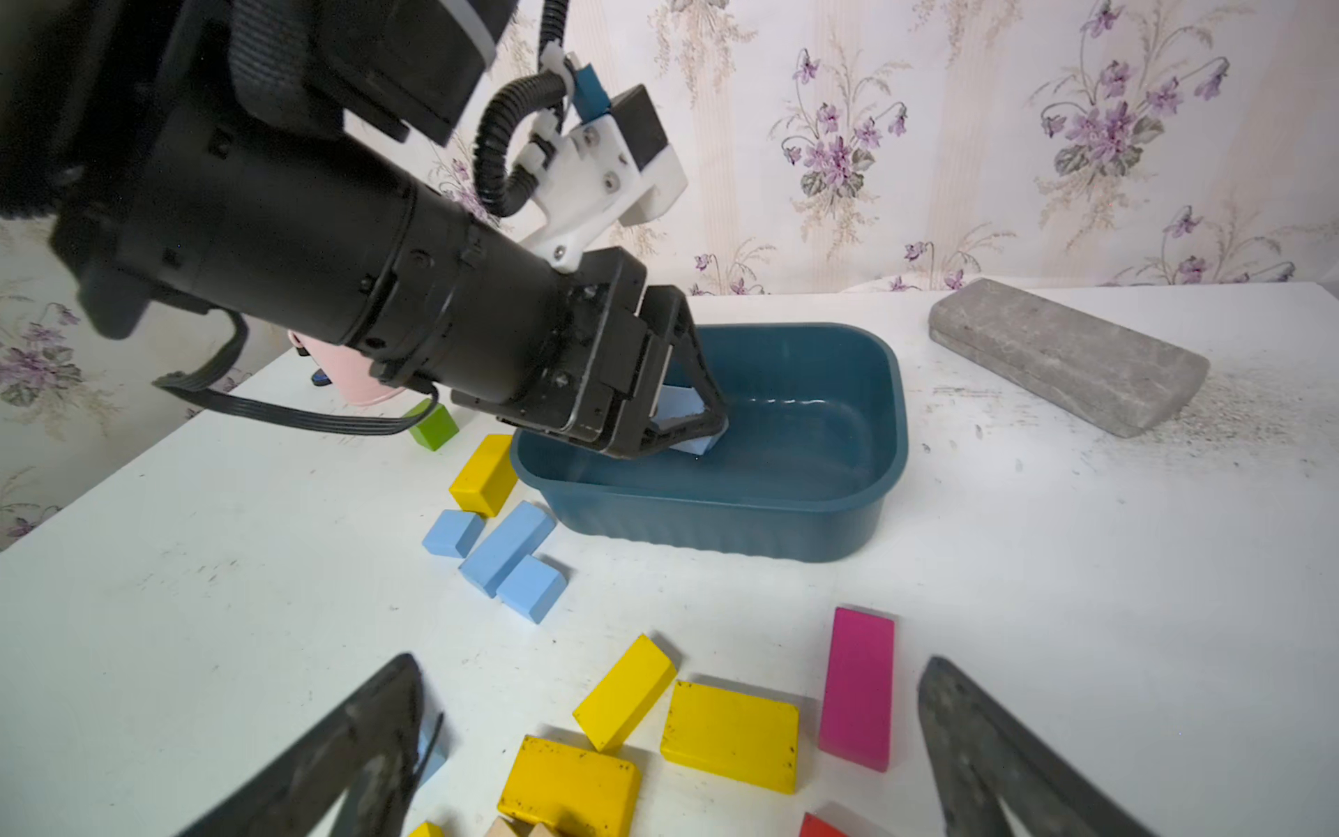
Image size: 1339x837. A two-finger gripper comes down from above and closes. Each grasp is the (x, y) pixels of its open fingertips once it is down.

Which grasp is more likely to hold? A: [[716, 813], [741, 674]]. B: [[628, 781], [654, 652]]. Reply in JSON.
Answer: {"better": "A", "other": "misses"}

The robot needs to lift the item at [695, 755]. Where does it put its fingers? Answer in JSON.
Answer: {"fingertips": [[722, 810], [741, 677]]}

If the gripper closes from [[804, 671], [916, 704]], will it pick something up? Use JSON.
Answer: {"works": true}

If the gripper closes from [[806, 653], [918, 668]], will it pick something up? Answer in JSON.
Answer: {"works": true}

